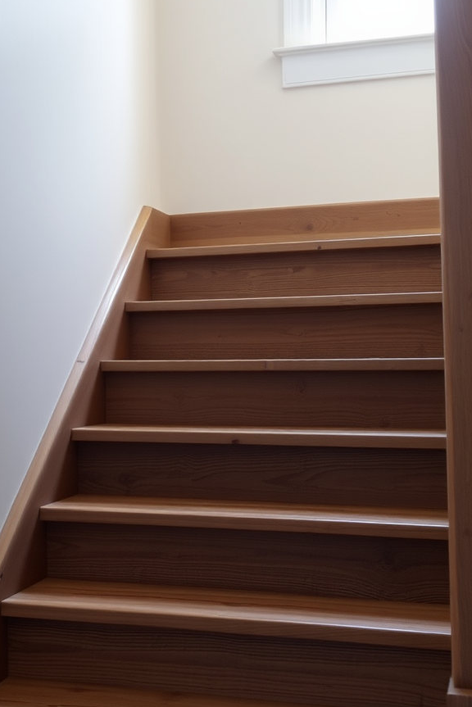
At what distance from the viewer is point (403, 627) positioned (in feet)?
5.24

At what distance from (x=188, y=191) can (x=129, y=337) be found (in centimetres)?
93

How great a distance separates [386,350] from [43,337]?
879mm

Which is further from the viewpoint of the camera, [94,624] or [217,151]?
[217,151]

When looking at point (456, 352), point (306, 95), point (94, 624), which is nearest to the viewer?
point (456, 352)

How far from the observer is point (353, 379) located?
2185 mm

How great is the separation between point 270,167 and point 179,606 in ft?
6.42

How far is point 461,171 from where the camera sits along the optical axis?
0.89 m

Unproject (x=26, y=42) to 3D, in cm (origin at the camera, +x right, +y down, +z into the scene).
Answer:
(-47, -70, 204)

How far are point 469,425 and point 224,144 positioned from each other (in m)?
2.65

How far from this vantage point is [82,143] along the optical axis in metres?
2.42

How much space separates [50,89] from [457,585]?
1713mm

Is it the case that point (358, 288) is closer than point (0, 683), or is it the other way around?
point (0, 683)

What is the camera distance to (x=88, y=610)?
1.73m

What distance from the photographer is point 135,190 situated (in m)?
3.00

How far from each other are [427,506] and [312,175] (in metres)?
1.65

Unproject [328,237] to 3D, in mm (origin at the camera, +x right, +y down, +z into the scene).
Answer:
(303, -382, 3057)

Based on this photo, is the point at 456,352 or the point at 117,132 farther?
the point at 117,132

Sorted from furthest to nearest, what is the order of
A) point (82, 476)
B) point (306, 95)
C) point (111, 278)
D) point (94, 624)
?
point (306, 95)
point (111, 278)
point (82, 476)
point (94, 624)

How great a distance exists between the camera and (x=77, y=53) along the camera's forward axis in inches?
94.5

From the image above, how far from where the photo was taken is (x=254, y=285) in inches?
107

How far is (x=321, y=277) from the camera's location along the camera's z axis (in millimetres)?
2668

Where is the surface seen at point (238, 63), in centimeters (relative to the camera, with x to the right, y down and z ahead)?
(1, -106, 336)
